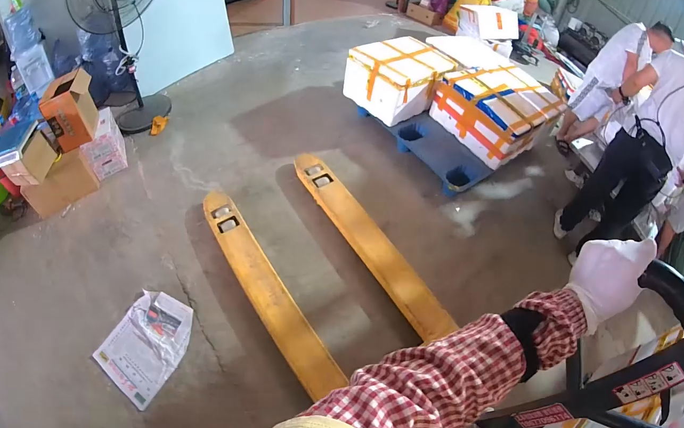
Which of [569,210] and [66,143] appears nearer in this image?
[66,143]

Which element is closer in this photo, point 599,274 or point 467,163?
point 599,274

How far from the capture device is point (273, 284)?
51.15 inches

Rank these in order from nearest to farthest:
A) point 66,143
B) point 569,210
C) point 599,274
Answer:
point 599,274, point 66,143, point 569,210

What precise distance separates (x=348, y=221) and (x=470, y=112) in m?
1.02

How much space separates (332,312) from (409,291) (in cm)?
35.0

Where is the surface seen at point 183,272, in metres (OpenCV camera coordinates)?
(-0.727, 0.259, 1.366)

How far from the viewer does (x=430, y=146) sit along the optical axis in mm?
1963

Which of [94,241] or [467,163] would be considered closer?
[94,241]

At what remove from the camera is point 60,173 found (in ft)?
4.56

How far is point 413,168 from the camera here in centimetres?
191.2

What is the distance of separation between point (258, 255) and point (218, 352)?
0.46 m

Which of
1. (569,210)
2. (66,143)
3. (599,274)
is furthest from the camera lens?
(569,210)

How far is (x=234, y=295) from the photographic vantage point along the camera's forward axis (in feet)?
4.40

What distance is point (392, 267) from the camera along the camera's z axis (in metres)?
1.42

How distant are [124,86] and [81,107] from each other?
3.971 ft

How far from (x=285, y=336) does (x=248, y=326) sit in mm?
178

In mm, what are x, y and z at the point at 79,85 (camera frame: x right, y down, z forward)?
(-1413, -740, 1254)

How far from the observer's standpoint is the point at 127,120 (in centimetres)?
191.5

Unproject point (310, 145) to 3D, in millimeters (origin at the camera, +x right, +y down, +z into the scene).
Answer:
(-194, -423, 1992)

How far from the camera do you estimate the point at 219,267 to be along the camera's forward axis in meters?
1.39

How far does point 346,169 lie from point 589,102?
76.09 inches

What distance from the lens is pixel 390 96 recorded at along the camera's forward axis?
5.876 feet
